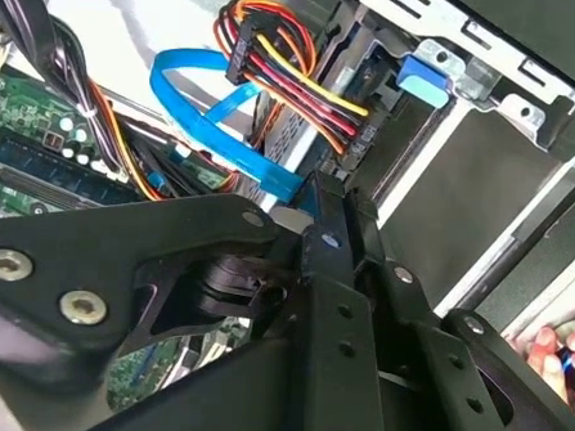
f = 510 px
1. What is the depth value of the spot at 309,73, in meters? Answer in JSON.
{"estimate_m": 0.226}
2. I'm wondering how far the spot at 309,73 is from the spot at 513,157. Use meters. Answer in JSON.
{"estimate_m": 0.096}
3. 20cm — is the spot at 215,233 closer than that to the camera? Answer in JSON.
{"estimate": true}
